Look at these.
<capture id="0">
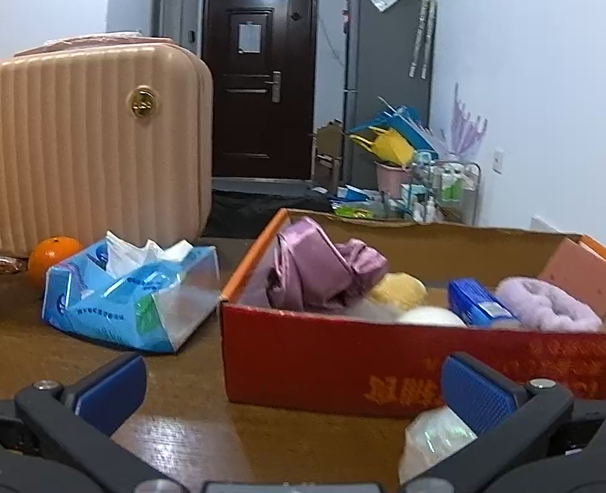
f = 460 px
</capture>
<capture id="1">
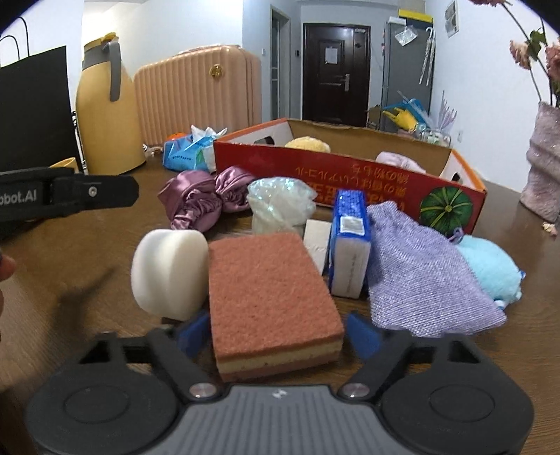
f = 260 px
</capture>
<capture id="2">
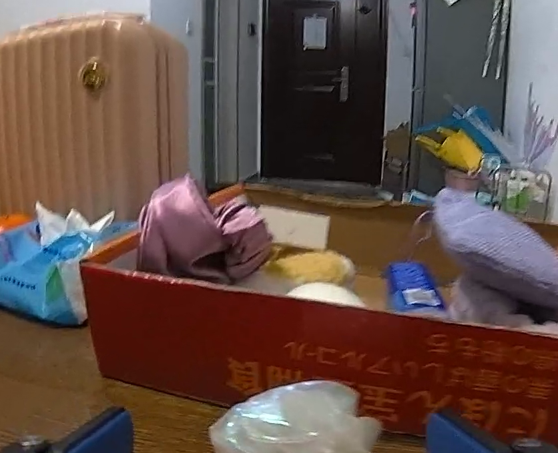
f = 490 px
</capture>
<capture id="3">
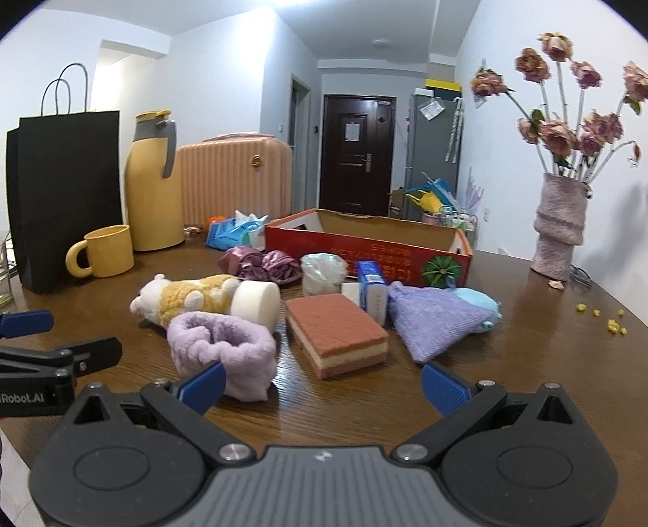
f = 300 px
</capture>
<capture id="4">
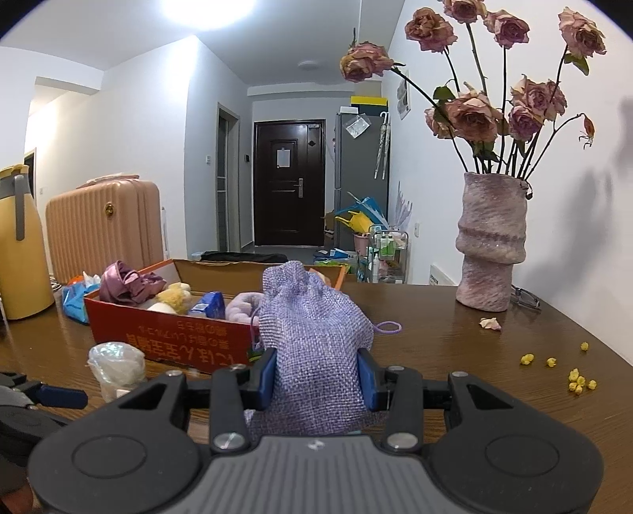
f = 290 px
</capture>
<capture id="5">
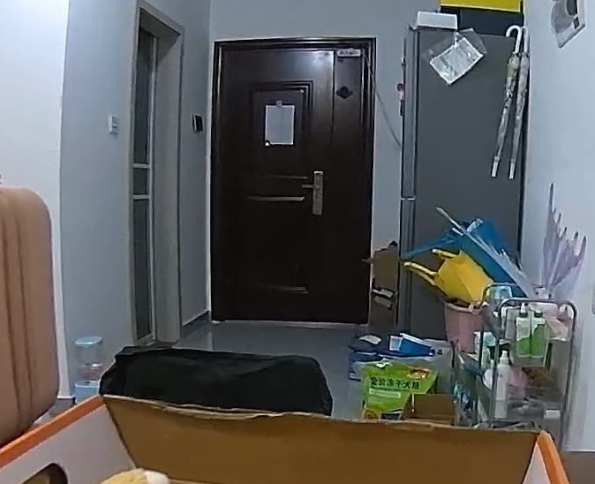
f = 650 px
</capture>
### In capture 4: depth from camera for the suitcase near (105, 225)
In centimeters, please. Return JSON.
{"value_cm": 48.1}

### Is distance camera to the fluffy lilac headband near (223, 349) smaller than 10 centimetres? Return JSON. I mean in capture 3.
{"value": false}

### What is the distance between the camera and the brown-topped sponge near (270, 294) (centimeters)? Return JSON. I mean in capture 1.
{"value_cm": 13.4}

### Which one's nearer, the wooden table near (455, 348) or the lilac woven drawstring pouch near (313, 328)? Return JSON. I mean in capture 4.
{"value": "lilac woven drawstring pouch"}

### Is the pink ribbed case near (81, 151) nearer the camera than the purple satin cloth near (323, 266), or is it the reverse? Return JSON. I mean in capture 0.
{"value": "purple satin cloth"}

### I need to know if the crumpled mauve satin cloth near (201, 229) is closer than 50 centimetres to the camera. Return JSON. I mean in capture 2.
{"value": true}

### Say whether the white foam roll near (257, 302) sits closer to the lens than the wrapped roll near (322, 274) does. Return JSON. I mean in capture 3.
{"value": true}

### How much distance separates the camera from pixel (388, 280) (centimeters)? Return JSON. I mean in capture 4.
{"value_cm": 209.9}

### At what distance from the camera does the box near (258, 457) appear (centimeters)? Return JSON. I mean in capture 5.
{"value_cm": 45.1}

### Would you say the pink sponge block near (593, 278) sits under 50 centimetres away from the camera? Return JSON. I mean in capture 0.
{"value": true}

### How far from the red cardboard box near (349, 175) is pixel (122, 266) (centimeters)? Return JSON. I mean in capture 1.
{"value_cm": 24.6}

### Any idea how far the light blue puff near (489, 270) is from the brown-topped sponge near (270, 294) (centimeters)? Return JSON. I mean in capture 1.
{"value_cm": 17.2}

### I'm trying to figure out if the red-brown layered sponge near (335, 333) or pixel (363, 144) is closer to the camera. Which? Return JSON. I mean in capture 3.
{"value": "red-brown layered sponge near (335, 333)"}

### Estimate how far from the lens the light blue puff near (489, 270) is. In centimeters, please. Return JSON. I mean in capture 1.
{"value_cm": 15.6}

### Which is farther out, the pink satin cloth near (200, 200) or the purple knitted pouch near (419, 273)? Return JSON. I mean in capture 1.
{"value": "pink satin cloth"}

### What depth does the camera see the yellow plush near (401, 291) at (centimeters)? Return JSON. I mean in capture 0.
{"value_cm": 32.2}

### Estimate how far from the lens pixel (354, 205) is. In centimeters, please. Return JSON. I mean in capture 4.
{"value_cm": 273.8}

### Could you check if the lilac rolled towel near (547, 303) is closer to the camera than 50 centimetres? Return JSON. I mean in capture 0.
{"value": true}

